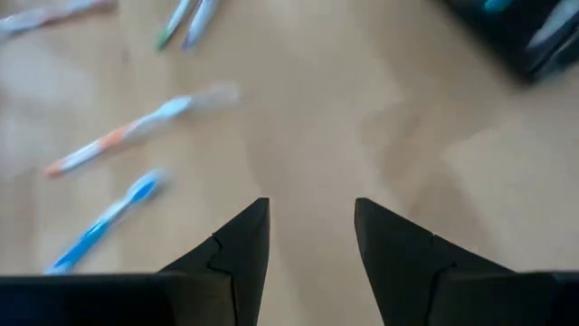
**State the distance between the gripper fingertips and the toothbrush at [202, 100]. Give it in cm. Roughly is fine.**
21 centimetres.

